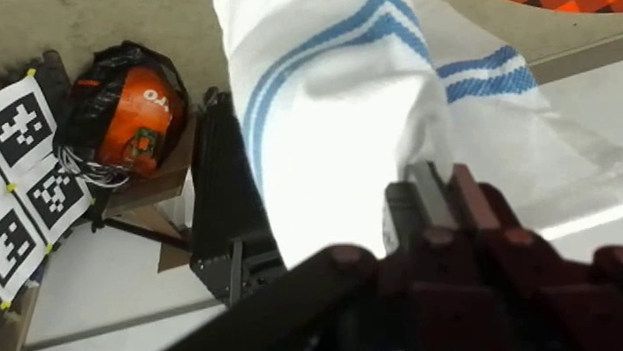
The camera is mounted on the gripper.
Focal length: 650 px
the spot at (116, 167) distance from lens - 184.3 cm
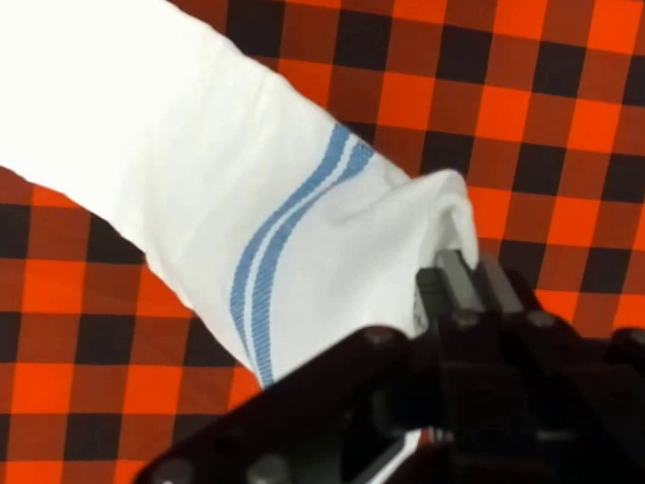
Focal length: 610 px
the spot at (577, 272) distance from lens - 50.7 cm
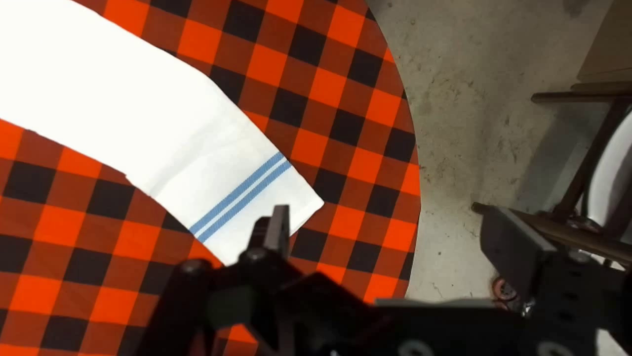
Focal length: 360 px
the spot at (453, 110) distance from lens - 127.4 cm
